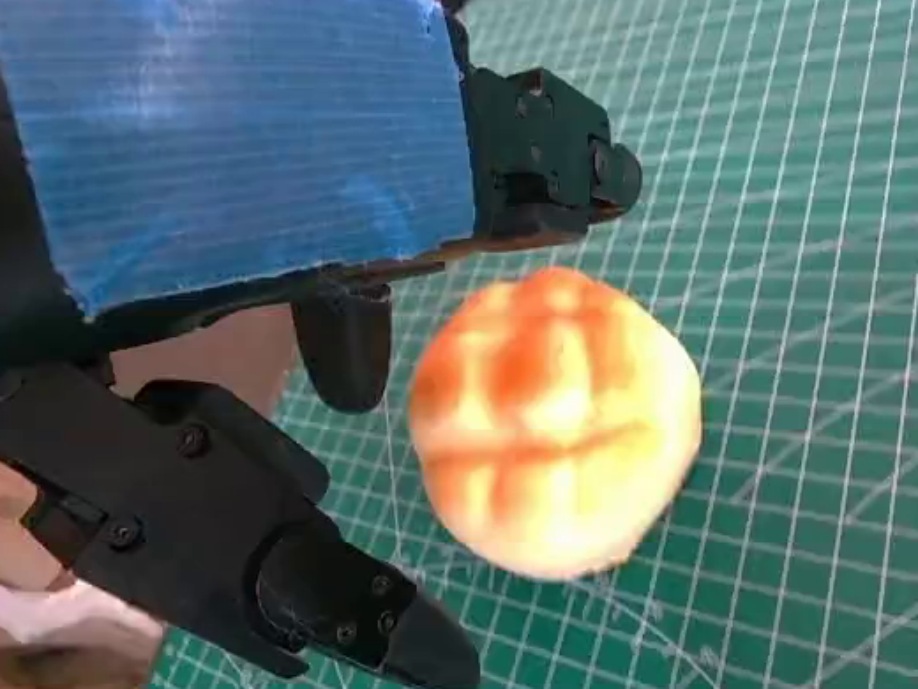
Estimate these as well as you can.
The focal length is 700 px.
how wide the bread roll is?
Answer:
2.8 inches.
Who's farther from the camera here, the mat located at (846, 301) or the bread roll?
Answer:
The mat.
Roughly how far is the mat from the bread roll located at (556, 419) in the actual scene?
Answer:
3.6 inches.
